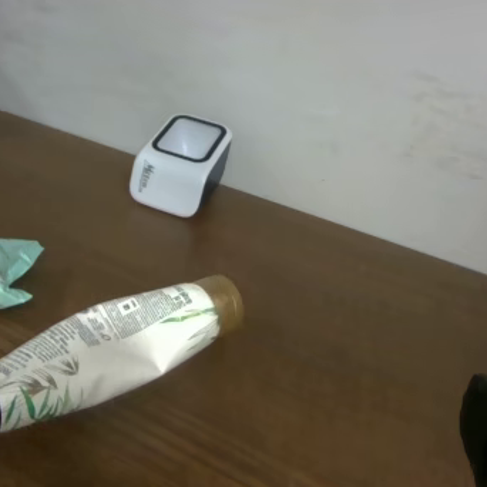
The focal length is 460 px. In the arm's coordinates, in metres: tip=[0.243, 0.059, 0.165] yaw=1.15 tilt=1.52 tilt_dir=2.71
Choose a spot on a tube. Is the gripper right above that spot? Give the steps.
Tube: pixel (121, 342)
Where the gripper would land: below the image
Gap right in the image ≈ -0.040 m
Gap up in the image ≈ 0.164 m
Image right, in the arm's axes = (cos(yaw), sin(yaw)) = (cos(1.15), sin(1.15)) = (0.408, 0.913)
Image up, in the arm's axes = (-sin(yaw), cos(yaw)) = (-0.913, 0.408)
Move = gap right × image right + gap up × image up = -0.040 × (0.408, 0.913) + 0.164 × (-0.913, 0.408) = (-0.166, 0.030) m
New position = tip + move = (0.243, 0.059) + (-0.166, 0.030) = (0.077, 0.089) m
Distance to move = √((-0.166)² + 0.030²) = 0.169 m
Lined up (within 0.02 m)? 0.169 ≥ 0.02, so no
